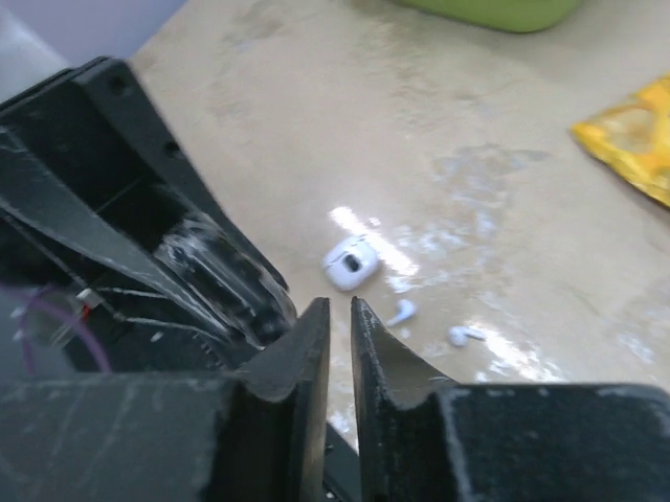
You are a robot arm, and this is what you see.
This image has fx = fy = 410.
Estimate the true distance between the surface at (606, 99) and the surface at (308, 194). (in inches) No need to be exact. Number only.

13

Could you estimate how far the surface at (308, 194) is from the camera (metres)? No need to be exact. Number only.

0.46

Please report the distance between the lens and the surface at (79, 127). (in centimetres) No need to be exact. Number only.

17

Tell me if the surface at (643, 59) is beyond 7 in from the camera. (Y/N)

Y

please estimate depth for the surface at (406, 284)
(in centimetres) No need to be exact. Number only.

40

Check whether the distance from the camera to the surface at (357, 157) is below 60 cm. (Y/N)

Y

